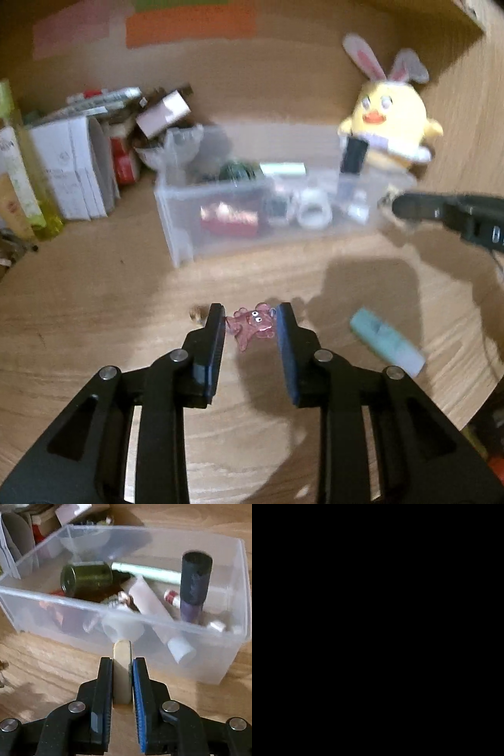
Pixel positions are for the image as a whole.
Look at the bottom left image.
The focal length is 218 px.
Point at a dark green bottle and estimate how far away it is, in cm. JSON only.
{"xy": [88, 578], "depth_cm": 24.8}
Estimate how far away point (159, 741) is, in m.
0.065
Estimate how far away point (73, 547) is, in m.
0.337
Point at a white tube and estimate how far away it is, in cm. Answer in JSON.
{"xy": [152, 606], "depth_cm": 24.4}
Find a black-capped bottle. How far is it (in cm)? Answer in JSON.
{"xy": [196, 585], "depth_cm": 17.4}
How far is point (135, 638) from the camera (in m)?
0.176
